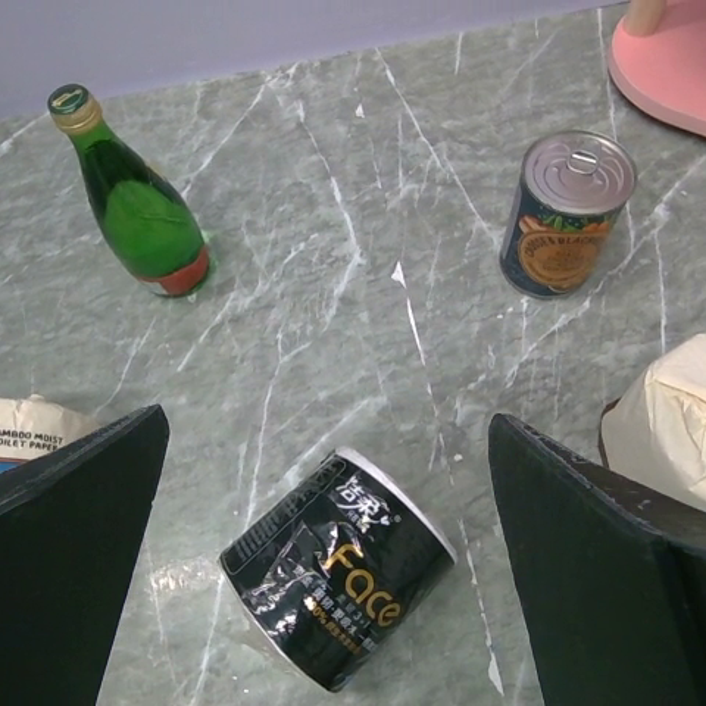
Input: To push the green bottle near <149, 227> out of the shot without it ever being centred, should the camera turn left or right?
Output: right
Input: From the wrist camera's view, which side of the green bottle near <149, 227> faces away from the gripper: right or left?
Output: left
